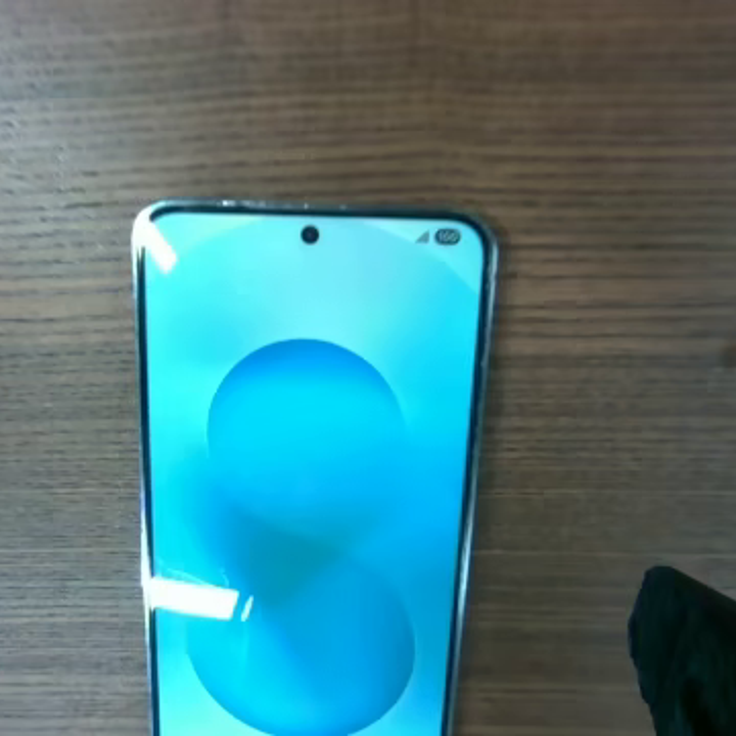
Tell me the sideways distance I'd have to cover to line up with the phone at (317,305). Answer in millimeters. Just the number. Use signs: + is left.
Answer: -1
Measured only along the gripper's pointing direction, how far away from the fingertips is the phone? Answer in millimeters. Just the number.
Answer: 61
Looking at the wrist camera feed, what's the up/down separation between the phone and the gripper's pointing line? Answer in millimeters. Just the number. Positive means up.
Answer: 22
